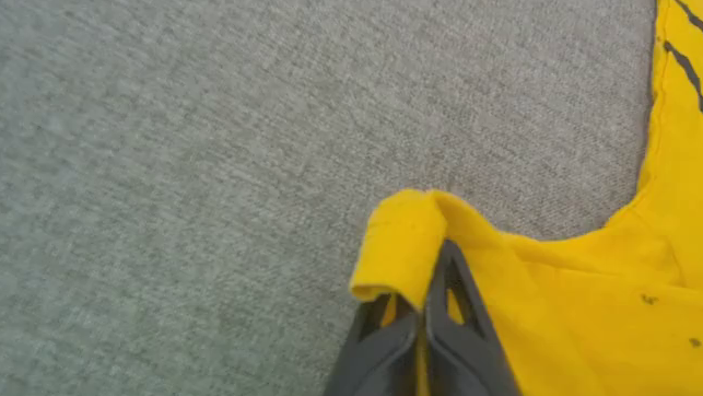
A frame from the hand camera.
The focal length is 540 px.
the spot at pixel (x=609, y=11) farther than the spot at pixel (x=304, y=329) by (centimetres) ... 6.1
